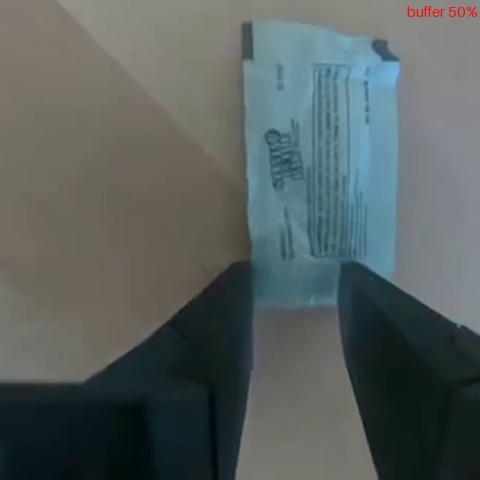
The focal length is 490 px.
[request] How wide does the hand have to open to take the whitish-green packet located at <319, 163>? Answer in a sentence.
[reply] The whitish-green packet located at <319, 163> is approximately 3.3 cm in width.
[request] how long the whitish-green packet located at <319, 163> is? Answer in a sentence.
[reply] In real life, the whitish-green packet located at <319, 163> is about 5.9 cm long.
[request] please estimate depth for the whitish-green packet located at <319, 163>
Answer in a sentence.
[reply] The distance from the camera to the whitish-green packet located at <319, 163> comes out to 10.3 cm.
